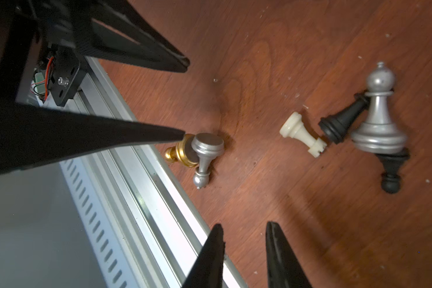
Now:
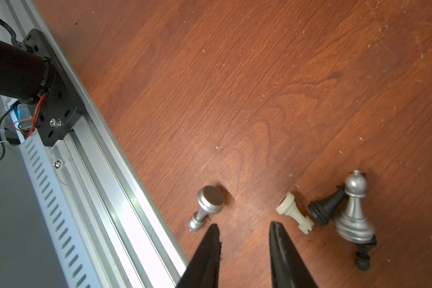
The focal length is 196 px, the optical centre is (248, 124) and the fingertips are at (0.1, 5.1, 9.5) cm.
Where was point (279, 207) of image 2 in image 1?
[283, 128]
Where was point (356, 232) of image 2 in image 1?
[381, 139]
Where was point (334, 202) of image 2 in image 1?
[352, 113]
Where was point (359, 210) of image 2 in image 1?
[384, 112]
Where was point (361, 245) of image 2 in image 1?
[389, 160]
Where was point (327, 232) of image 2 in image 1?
[344, 155]
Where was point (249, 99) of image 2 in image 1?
[247, 19]
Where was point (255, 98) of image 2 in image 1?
[254, 16]
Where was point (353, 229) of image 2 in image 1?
[376, 136]
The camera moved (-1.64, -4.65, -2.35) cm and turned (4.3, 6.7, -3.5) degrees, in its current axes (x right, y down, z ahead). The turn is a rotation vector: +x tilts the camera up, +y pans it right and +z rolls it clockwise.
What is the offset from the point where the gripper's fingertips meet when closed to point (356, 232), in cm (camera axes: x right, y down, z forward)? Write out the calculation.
Match in image 1: (381, 139)
Lens distortion: small, but non-square pixels can throw off triangulation
Depth by eye: about 12.6 cm
Right of the camera: about 7.0 cm
Down from the camera: about 6.4 cm
From the fingertips = (right, down, depth) - fingertips = (7.0, 6.4, 12.6) - (0.1, 5.1, 9.5) = (6.9, 1.3, 3.1) cm
Between the fingers? no
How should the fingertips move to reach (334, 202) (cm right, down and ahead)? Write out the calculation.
Match in image 1: (352, 113)
Lens distortion: small, but non-square pixels can throw off triangulation
Depth by eye: about 14.2 cm
Right of the camera: about 6.3 cm
Down from the camera: about 5.2 cm
From the fingertips = (right, down, depth) - fingertips = (6.3, 5.2, 14.2) - (0.1, 5.1, 9.5) = (6.2, 0.1, 4.7) cm
Between the fingers? no
